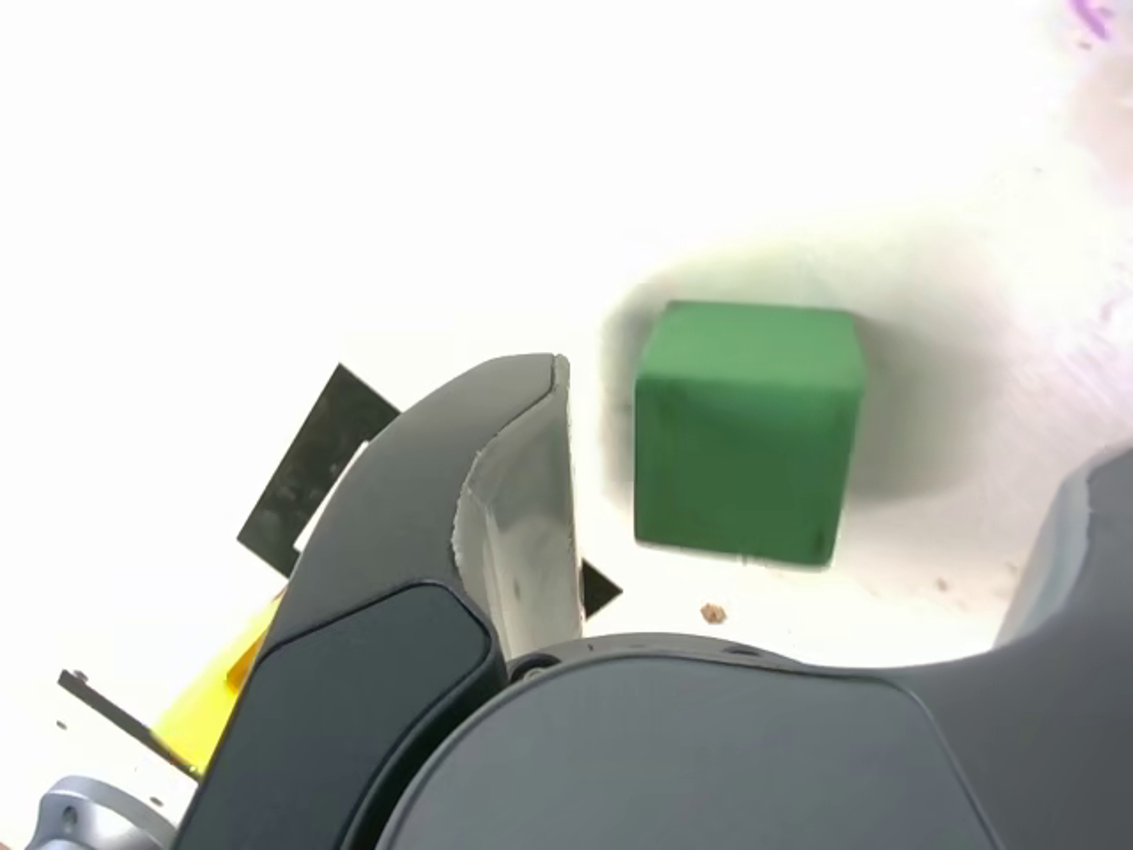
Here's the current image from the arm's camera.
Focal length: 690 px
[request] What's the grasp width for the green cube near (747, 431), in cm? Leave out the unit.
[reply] 4.0
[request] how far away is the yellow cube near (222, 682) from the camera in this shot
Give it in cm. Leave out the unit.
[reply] 14.8
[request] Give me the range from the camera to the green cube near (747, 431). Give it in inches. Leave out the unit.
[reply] 4.9
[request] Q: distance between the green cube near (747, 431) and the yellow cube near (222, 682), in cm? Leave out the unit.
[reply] 12.2
